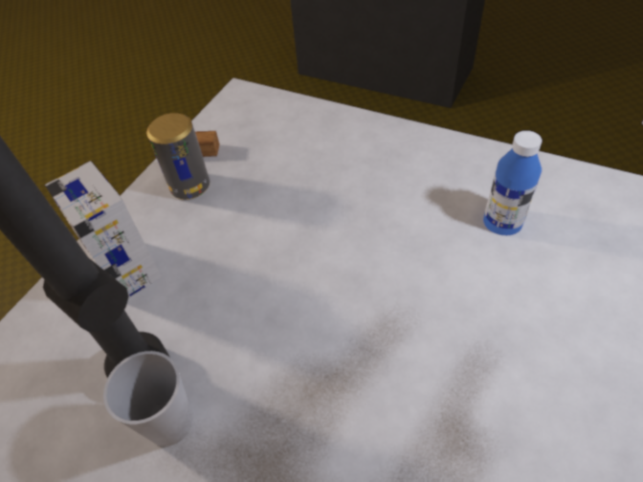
Tell me whether the cup at pixel 147,396 is closer to the camera than the can at pixel 179,155. (yes/no)
Yes.
Camera-to-box at pixel 104,227 range, in metres? Leave out the unit.
0.623
How much farther away does pixel 141,160 sit than pixel 128,286, in metres? Leave out the unit.
1.446
Can you measure pixel 199,181 to the bottle at pixel 514,186, in metres? Leave out the unit.
0.448
For this image, determine the depth of the bottle at pixel 514,186. I need it in metres. Leave out the unit.
0.676
Need depth of pixel 179,171 from the camera. I need it in metres. Leave out the unit.
0.781
